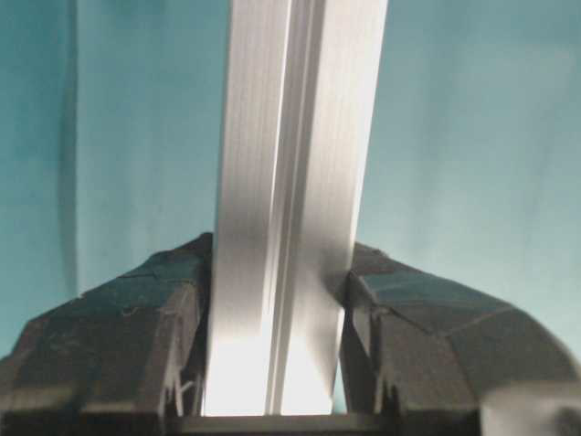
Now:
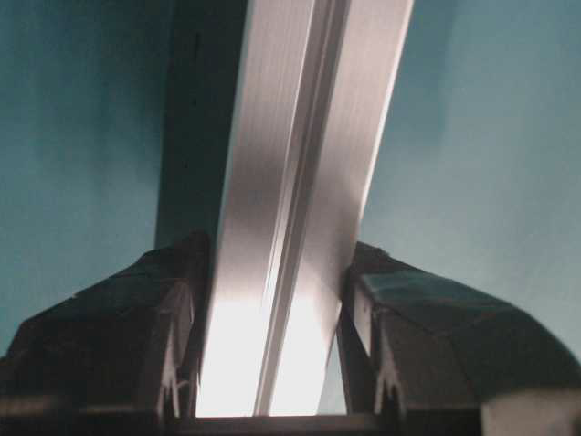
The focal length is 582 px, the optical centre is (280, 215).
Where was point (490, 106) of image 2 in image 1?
[397, 80]
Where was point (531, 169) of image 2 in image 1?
[418, 105]
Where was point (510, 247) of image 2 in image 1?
[416, 140]
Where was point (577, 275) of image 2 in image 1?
[447, 151]
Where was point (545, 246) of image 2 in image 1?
[431, 138]
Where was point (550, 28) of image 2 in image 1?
[415, 48]
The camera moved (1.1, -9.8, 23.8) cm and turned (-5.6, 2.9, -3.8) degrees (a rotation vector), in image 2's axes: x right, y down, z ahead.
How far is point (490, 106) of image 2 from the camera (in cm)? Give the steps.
In image 1: (397, 80)
Lens distortion: small
With the camera's turn undone = (397, 80) rotated by (5.6, -2.9, 3.8) degrees = (380, 27)
Disparity in x = 380 - 490 = -110 px
Pixels from centre = 380 - 280 = 100 px
Depth = (focal length × move right - pixels from centre × move ahead) / disparity = (582 × 1.1 - 100 × 23.8) / (-110) = (640.2 - 2380) / (-110) = -1739.8 / (-110) = 15.8 cm
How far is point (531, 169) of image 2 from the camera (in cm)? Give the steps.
In image 1: (418, 105)
Lens distortion: small
With the camera's turn undone = (418, 105) rotated by (5.6, -2.9, 3.8) degrees = (399, 55)
Disparity in x = 399 - 531 = -132 px
Pixels from centre = 399 - 280 = 119 px
Depth = (focal length × move right - pixels from centre × move ahead) / disparity = (582 × 1.1 - 119 × 23.8) / (-132) = (640.2 - 2832.2) / (-132) = -2192 / (-132) = 16.6 cm
